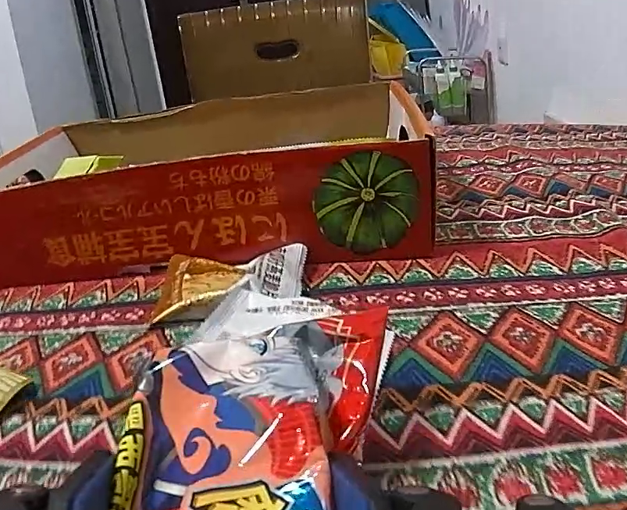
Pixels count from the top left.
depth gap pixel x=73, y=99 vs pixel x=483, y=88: 1.1 m
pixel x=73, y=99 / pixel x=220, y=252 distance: 3.1 m
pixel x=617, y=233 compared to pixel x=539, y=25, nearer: pixel x=617, y=233
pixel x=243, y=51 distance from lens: 1.2 m
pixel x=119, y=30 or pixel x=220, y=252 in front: pixel x=220, y=252
